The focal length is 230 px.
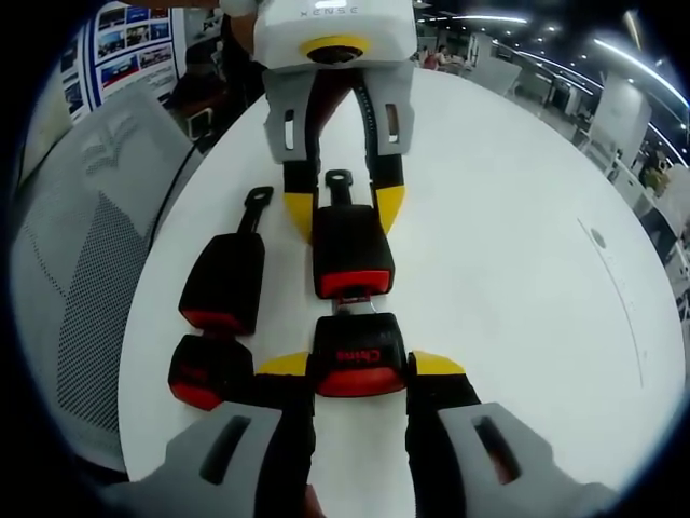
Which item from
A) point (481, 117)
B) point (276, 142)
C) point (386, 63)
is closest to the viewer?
point (386, 63)

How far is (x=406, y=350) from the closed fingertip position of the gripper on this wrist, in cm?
3.5

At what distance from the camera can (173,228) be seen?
7.87 inches

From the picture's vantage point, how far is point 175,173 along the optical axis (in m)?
0.24

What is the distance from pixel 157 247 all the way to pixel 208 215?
0.234 ft

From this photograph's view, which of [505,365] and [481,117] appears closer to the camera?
[505,365]

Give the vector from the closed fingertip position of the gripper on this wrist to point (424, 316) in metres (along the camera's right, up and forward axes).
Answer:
(0.048, 0.020, 0.028)

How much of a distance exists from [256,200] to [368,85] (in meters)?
0.15

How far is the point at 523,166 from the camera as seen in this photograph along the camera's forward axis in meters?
0.28

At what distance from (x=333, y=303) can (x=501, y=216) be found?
21.5 centimetres

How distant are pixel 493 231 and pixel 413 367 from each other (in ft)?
0.61

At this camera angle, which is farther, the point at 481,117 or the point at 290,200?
the point at 481,117

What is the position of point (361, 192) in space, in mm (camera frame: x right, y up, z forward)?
(11, 69, 233)

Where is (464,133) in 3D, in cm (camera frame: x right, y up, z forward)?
(19.9, 22.0, 32.2)

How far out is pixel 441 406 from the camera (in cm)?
6.2

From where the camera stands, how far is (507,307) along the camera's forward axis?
6.23 inches

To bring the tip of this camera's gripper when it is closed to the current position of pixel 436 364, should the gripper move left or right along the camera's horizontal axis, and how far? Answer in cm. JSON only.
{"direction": "right", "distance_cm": 3.5}

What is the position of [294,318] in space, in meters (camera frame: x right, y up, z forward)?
(-0.038, -0.042, 0.150)

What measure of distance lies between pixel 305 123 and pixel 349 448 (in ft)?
0.65

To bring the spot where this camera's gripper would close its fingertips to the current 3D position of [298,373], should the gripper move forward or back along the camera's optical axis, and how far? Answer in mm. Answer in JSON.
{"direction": "back", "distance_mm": 40}

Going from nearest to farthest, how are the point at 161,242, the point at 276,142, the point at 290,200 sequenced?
the point at 276,142, the point at 290,200, the point at 161,242

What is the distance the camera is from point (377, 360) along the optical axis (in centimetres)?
10.8

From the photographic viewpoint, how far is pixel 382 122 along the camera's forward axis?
0.415 feet

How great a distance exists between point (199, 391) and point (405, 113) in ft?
0.67

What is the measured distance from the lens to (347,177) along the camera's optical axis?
218 mm

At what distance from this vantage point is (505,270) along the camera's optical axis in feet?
0.59

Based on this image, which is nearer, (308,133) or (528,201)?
(308,133)
